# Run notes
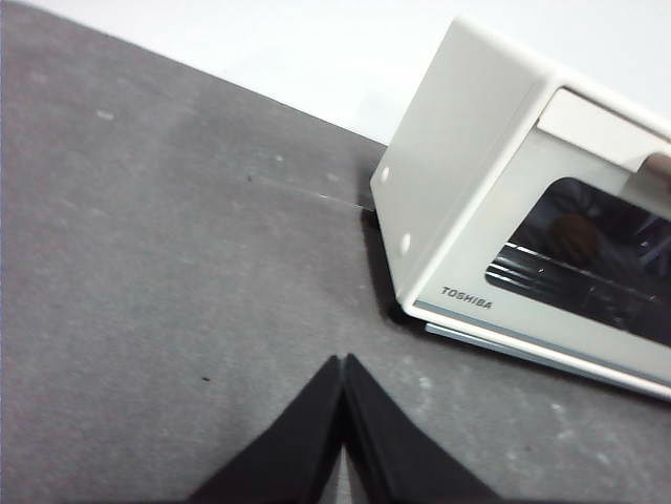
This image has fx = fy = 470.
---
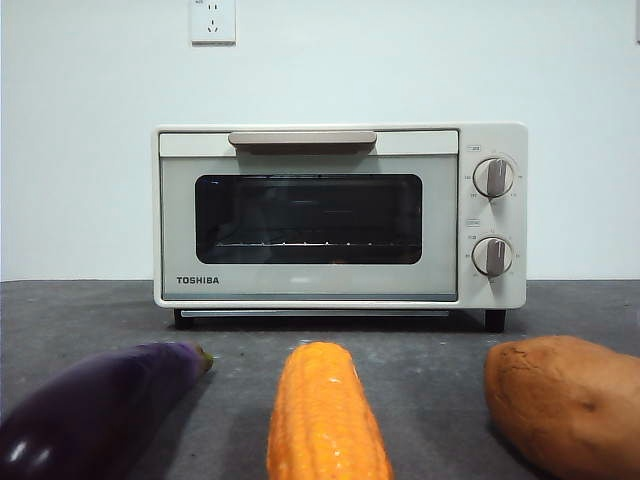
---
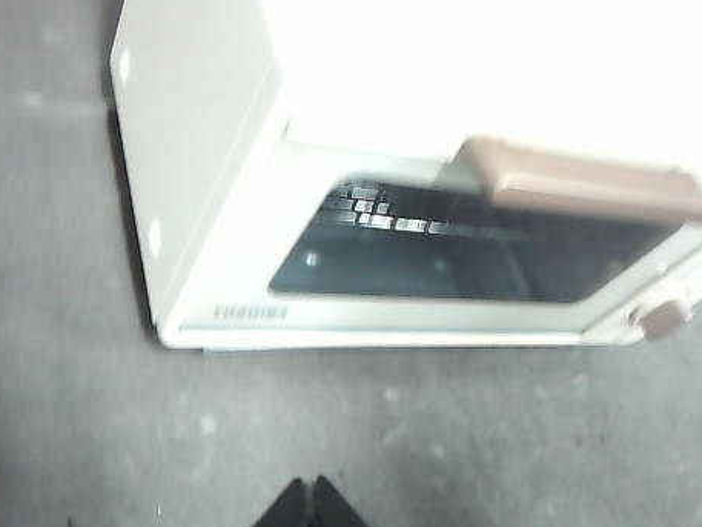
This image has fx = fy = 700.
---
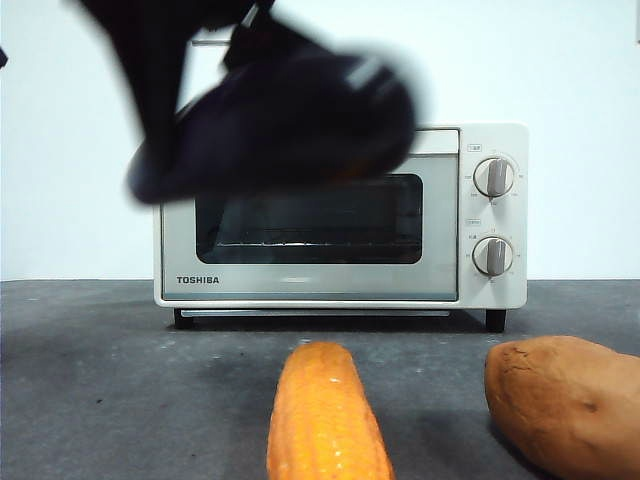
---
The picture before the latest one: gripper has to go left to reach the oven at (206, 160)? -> Yes
